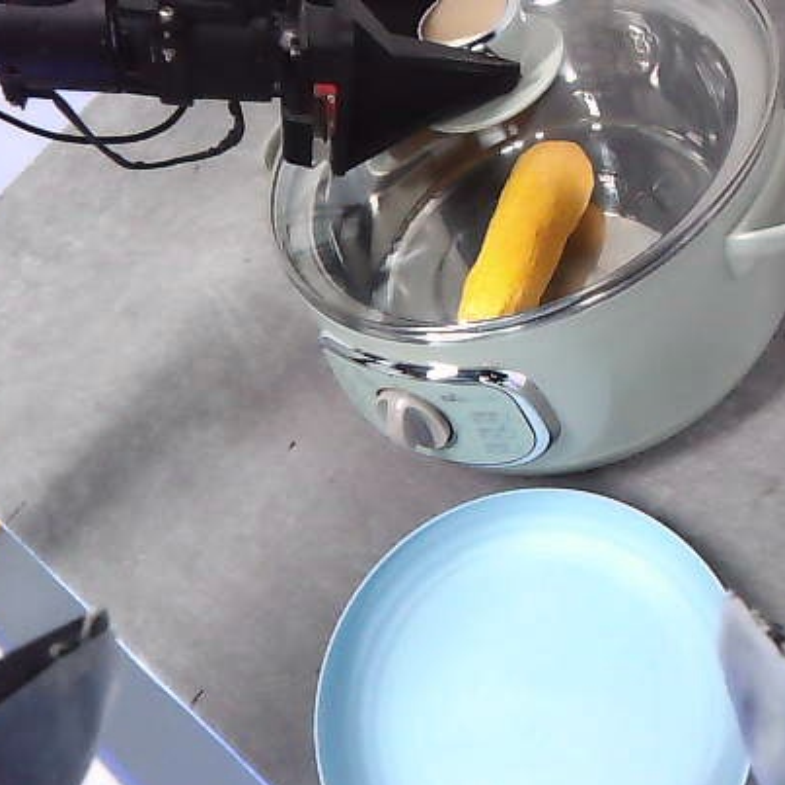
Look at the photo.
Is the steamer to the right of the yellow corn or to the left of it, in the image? right
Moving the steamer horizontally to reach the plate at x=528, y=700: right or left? left
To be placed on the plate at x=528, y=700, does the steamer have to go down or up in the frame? down
